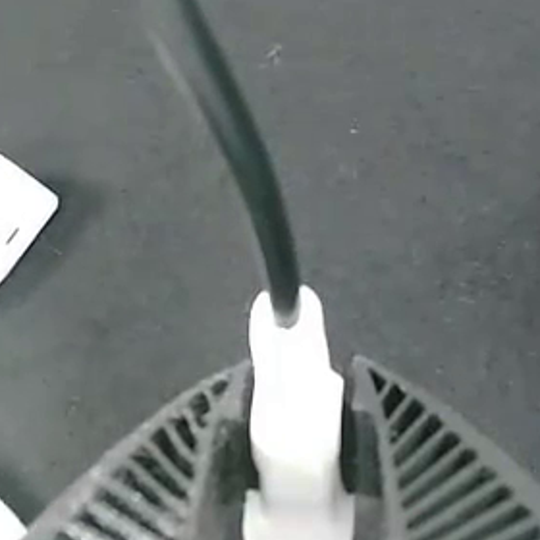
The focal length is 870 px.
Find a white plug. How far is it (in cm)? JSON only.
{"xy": [290, 421], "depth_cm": 12.3}
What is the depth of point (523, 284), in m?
0.24
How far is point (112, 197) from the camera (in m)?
0.29
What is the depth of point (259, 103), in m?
0.29
